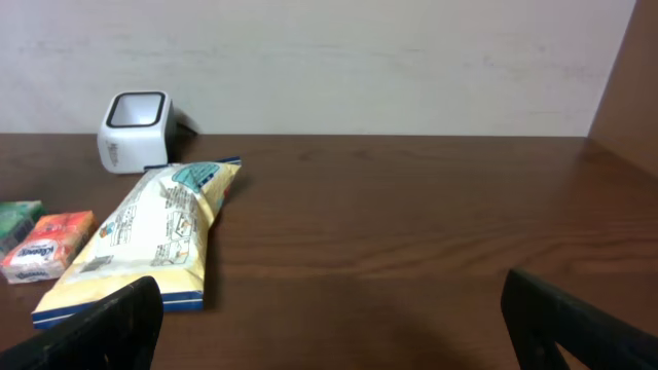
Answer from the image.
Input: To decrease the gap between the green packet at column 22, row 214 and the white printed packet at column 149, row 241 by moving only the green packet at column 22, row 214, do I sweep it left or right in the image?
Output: right
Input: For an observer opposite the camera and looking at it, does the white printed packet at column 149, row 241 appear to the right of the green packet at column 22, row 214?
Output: no
